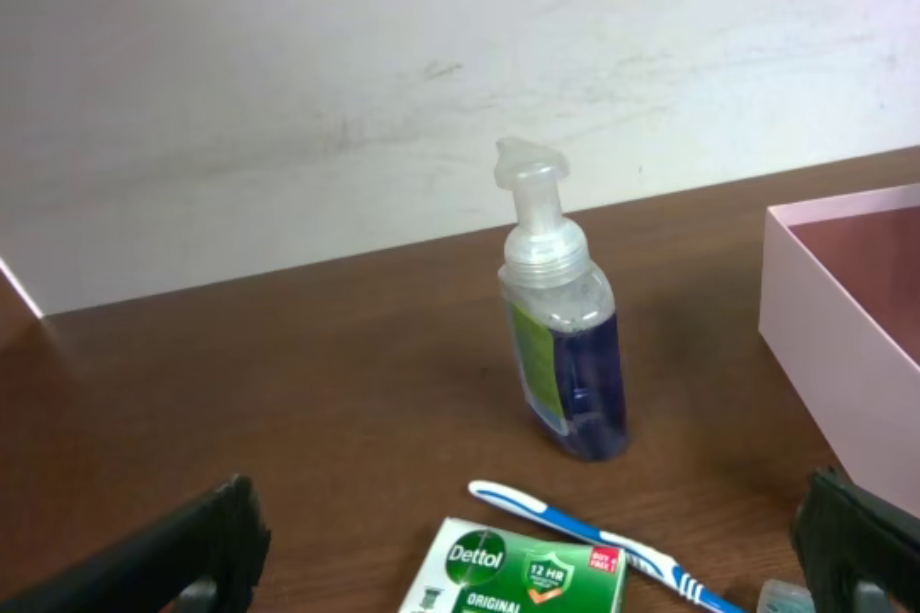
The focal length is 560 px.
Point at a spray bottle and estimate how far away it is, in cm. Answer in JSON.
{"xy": [557, 292], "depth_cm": 26.0}
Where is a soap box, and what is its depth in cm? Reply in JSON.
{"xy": [493, 571], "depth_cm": 23.5}
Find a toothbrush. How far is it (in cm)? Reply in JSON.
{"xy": [496, 494], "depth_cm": 29.6}
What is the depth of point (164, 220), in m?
0.596
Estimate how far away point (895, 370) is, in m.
0.225
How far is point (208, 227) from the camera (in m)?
0.603
